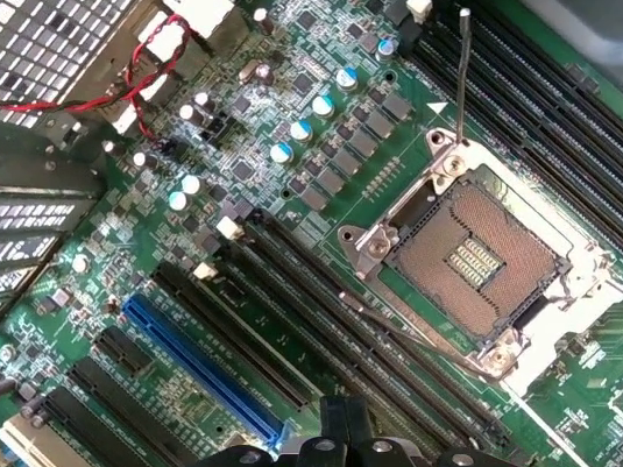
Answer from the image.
Determine whether the surface at (355, 125) is located at a distance greater than 10 centimeters from the camera.
Yes.
Determine whether the bare CPU socket located at (475, 259) is located at a distance greater than 50 centimeters from the camera.
No.
Determine whether the surface at (155, 344) is located at a distance greater than 40 centimeters from the camera.
No.
Determine whether the surface at (231, 66) is located at a distance greater than 40 centimeters from the camera.
No.
Determine whether the surface at (595, 426) is located at a distance greater than 29 centimeters from the camera.
No.
Determine whether the surface at (157, 80) is located at a distance greater than 43 centimeters from the camera.
No.
